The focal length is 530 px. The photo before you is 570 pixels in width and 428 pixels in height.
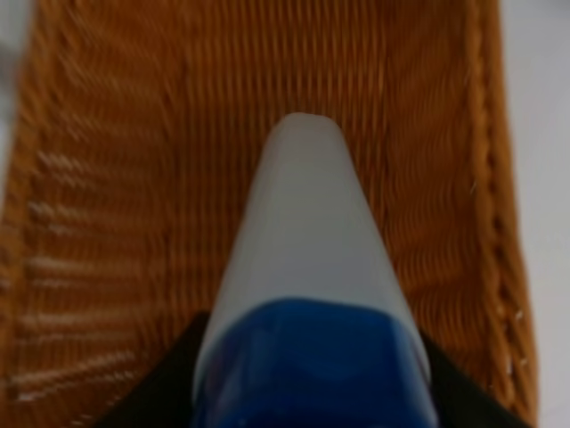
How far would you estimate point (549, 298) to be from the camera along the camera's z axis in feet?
0.85

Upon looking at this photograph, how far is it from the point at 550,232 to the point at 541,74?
0.244 ft

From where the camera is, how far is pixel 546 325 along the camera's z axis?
0.846ft

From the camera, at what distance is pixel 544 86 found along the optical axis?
255 mm

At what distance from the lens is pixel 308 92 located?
0.767 ft

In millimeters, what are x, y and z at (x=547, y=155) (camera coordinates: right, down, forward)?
(124, -29, 254)

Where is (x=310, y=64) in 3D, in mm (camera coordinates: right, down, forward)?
(12, -66, 234)

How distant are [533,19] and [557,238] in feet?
0.34

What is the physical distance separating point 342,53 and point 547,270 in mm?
141

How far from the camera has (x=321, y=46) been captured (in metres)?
0.23

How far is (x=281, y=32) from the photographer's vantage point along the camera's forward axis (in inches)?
9.23

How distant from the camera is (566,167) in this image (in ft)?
0.83

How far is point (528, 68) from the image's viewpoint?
0.26m

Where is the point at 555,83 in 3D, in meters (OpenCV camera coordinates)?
(0.128, -0.063, 0.255)

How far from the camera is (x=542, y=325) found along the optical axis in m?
0.26
